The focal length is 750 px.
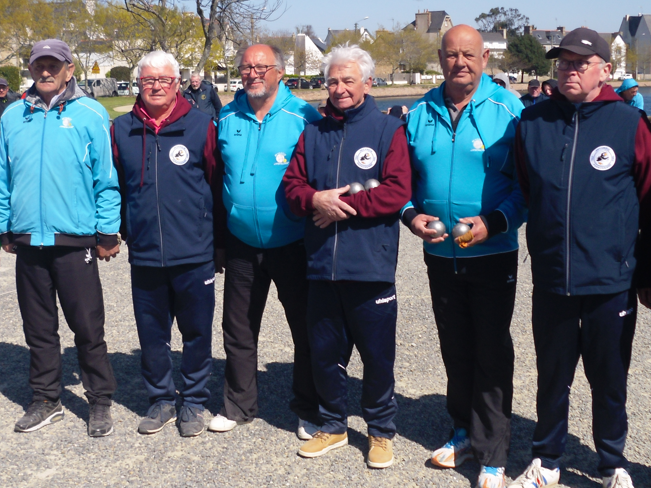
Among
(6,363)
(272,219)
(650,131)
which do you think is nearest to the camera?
(650,131)

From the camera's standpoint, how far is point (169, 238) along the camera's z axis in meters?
4.31

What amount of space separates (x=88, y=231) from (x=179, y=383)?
1.46 m

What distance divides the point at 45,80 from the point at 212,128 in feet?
3.25

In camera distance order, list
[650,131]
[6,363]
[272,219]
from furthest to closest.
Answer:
1. [6,363]
2. [272,219]
3. [650,131]

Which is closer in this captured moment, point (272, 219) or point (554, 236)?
point (554, 236)

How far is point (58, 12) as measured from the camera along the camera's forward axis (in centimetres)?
4351

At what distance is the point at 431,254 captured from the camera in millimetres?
3997

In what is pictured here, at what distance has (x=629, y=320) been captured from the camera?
11.7 ft

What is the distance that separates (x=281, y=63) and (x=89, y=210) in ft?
4.67

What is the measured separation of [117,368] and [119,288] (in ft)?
7.01

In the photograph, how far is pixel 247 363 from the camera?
4.61 meters

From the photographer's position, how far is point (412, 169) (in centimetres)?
404

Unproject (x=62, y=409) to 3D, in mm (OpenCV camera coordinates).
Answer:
(-1656, 1039, 4756)

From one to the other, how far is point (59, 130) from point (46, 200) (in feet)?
1.35

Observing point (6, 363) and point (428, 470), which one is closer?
point (428, 470)

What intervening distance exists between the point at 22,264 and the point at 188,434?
1400 mm

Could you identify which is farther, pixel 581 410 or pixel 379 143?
pixel 581 410

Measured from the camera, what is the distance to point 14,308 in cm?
686

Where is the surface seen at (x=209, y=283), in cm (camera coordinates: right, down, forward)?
(-70, 23, 451)

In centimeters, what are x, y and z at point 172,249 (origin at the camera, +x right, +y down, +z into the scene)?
(-89, 3, 432)

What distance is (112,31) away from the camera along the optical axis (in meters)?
44.3

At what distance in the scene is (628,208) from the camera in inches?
136
